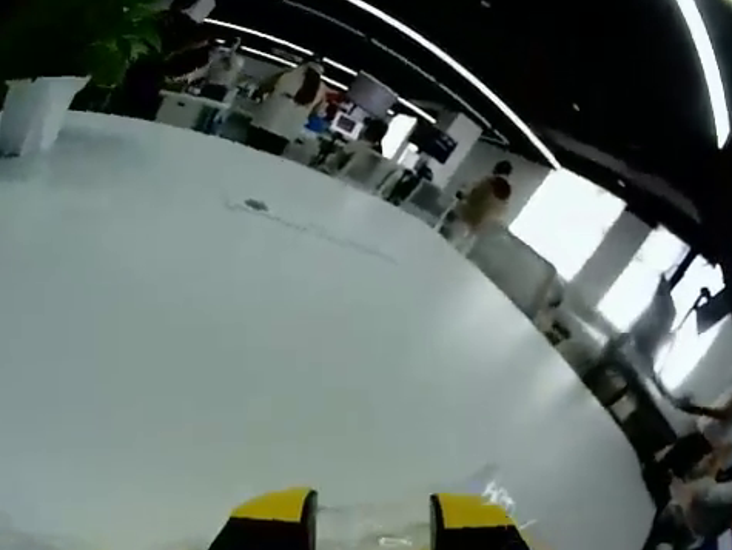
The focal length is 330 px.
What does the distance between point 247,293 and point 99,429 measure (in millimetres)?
170

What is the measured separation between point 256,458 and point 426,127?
3604 millimetres

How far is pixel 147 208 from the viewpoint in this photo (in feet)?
0.98

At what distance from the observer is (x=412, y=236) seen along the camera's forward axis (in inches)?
32.76

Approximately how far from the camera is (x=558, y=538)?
16.5 cm

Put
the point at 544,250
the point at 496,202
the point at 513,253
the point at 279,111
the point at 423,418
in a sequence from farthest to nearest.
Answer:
1. the point at 544,250
2. the point at 496,202
3. the point at 279,111
4. the point at 513,253
5. the point at 423,418

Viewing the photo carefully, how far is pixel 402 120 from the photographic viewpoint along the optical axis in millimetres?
6224

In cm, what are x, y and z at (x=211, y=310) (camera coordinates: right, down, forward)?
(-11.4, 2.2, 22.1)

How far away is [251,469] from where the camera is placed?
0.13 meters

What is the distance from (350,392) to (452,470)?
0.308ft

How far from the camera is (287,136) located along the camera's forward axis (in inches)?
91.40

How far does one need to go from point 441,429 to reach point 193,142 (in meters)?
0.80

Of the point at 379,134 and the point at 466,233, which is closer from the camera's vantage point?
the point at 379,134

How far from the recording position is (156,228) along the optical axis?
277mm

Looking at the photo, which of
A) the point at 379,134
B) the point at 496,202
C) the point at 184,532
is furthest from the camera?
the point at 496,202

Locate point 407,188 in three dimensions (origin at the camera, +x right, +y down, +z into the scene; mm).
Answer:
(397, -856, 3117)

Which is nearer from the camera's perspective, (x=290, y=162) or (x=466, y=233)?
(x=290, y=162)

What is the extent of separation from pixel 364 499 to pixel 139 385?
5.47 inches

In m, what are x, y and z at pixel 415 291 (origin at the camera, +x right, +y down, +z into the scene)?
(0.072, 0.024, 0.473)

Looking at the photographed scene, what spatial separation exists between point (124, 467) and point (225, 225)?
299 mm

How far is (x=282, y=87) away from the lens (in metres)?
2.09

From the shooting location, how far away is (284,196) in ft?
1.88
